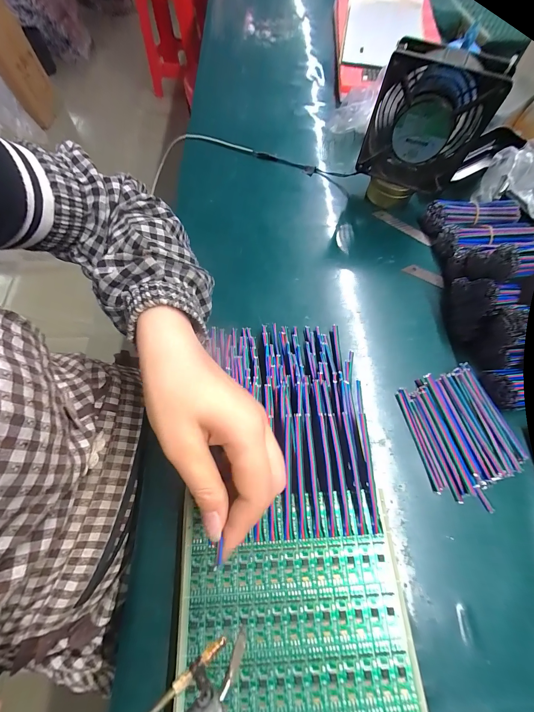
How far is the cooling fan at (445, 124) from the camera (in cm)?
32.2
